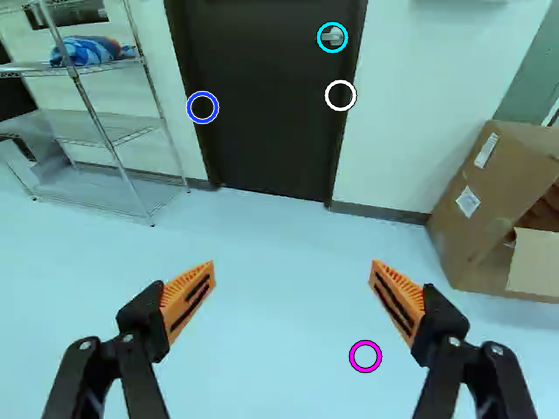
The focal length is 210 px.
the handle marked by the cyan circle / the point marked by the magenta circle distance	138 cm.
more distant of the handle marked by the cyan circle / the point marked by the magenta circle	The handle marked by the cyan circle.
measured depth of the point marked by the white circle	109 cm.
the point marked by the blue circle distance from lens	132 cm.
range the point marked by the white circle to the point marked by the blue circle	85 cm.
